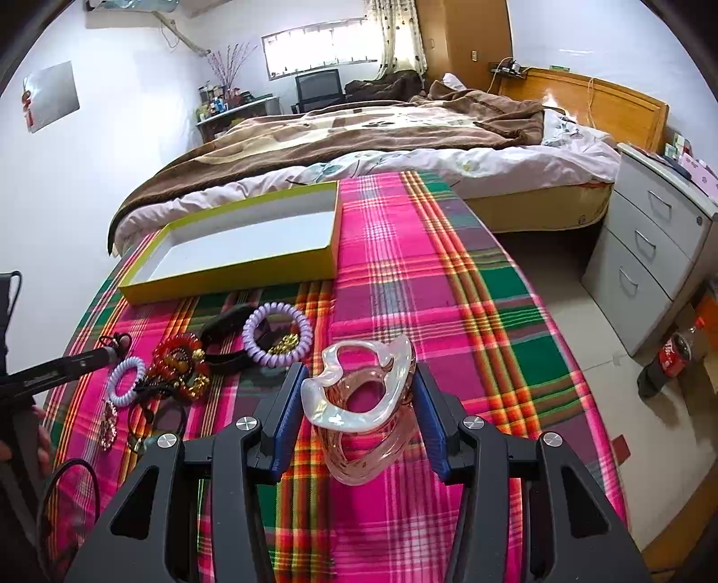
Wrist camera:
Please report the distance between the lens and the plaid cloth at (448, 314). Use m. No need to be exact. Somewhere near 0.20 meters.
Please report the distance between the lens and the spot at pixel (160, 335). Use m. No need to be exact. Somewhere near 0.22 meters.
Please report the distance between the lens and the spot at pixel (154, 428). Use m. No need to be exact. Somewhere near 0.15 meters.
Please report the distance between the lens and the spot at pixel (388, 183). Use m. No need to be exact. Somewhere near 0.38 meters.
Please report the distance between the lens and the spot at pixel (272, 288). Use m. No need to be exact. Somewhere near 0.25 meters.
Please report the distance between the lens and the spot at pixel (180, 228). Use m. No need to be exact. Somewhere near 0.35 meters.
